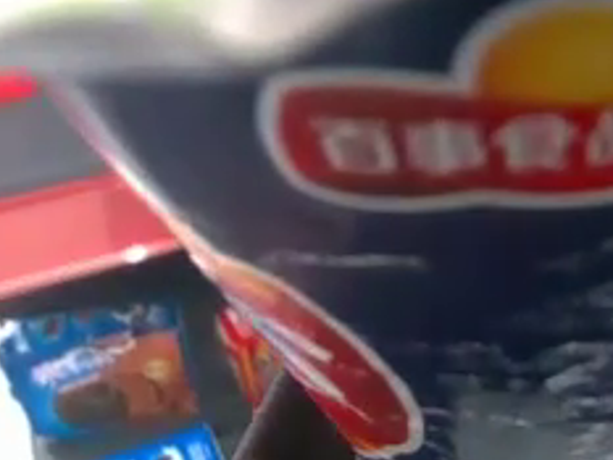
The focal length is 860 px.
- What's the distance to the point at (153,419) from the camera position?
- 721 millimetres.
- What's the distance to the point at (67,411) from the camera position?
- 693 millimetres.
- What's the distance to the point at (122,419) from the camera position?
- 712 millimetres.
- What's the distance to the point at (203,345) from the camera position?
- 711 millimetres.
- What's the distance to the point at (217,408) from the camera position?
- 734 millimetres.
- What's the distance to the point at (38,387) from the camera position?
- 673 millimetres.
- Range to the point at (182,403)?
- 722 millimetres.
